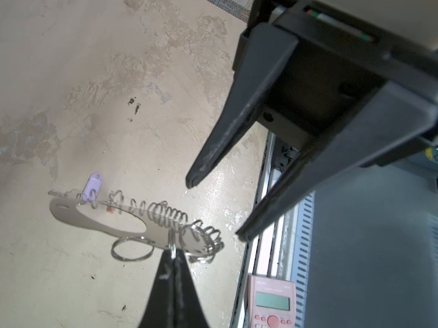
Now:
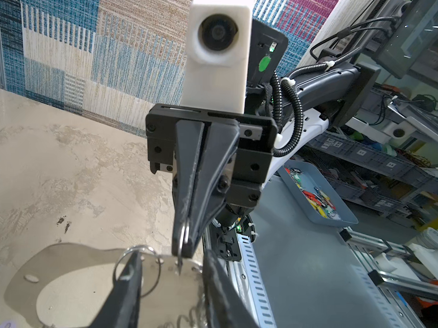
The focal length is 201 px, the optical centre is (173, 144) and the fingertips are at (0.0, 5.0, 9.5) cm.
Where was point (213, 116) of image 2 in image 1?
[400, 58]
